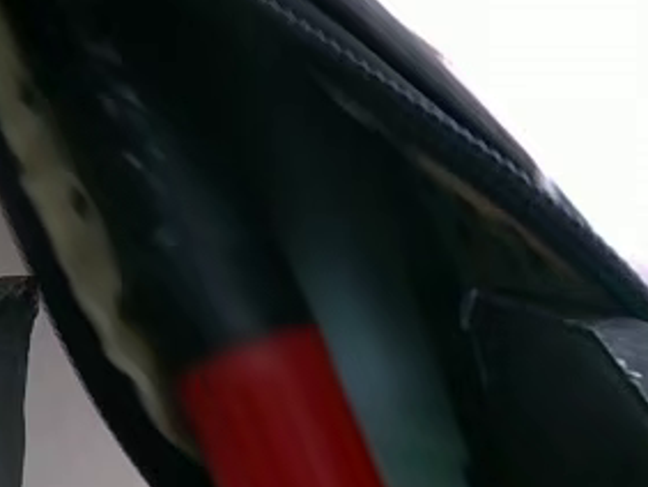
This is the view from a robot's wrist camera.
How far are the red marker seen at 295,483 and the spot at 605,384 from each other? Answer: approximately 1.2 in
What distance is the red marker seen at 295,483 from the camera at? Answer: approximately 3.5 in
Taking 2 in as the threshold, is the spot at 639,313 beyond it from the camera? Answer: yes
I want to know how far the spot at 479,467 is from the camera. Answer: approximately 4.1 in
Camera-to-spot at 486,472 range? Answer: approximately 4.1 in
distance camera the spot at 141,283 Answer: approximately 3.6 in
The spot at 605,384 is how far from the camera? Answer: approximately 3.1 in
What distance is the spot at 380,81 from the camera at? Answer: approximately 3.4 in
